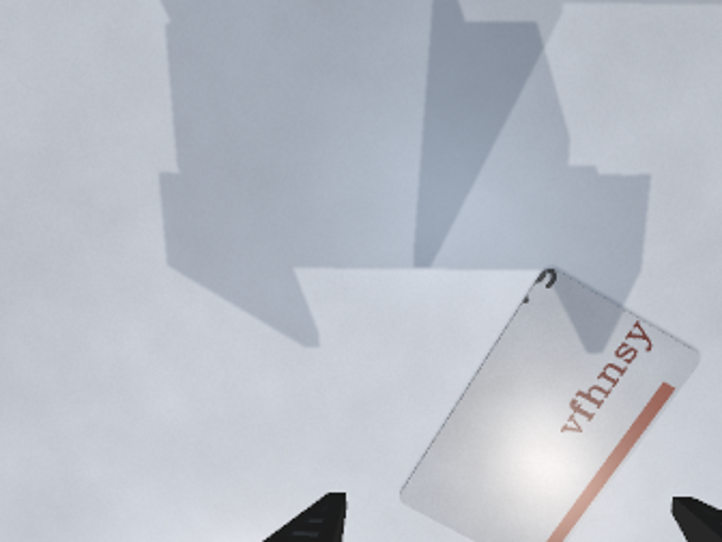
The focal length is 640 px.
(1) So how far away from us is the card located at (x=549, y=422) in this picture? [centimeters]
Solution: 18.8cm.
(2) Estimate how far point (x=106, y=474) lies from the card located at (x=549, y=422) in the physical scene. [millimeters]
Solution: 140mm.
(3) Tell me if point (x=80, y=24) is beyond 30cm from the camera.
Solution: No.
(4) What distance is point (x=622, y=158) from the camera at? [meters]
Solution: 0.173m.
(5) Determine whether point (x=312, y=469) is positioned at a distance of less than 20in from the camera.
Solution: Yes.
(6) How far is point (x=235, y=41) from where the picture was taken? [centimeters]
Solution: 17.7cm.
